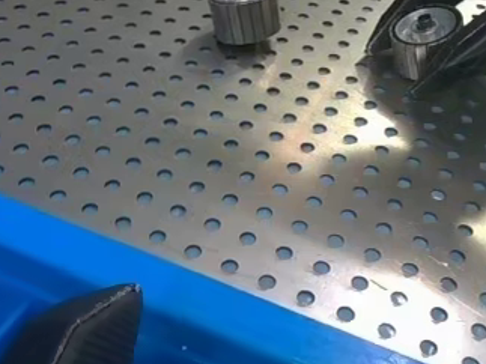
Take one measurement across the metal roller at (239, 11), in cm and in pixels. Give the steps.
Actual size ~ 3.4 cm
Edge pixels: (212, 15), (279, 7)
Size in the image = sqrt((279 - 212)**2 + (15 - 7)**2) = 67 px
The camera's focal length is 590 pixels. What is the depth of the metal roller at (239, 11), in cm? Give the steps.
Distance = focal length * actual size / size in the image = 590 * 3.4 / 67 = 29.9 cm
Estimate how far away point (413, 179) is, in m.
0.25
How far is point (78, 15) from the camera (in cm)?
31.5
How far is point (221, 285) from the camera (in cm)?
13.0
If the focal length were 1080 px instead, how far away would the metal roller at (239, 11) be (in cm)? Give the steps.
Distance = focal length * actual size / size in the image = 1080 * 3.4 / 67 = 54.8 cm
